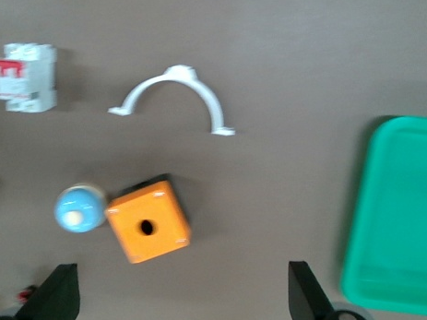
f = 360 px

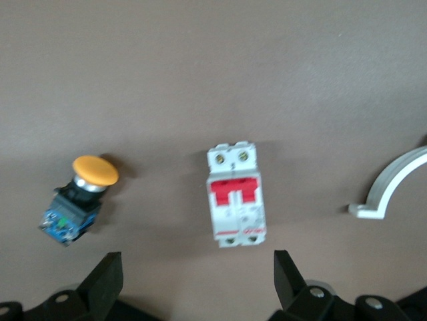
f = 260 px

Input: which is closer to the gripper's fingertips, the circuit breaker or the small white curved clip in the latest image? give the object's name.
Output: circuit breaker
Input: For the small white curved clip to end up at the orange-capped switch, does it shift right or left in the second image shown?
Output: left
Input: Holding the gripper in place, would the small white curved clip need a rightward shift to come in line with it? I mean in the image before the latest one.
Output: yes
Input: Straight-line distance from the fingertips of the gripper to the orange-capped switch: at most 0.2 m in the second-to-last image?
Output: no
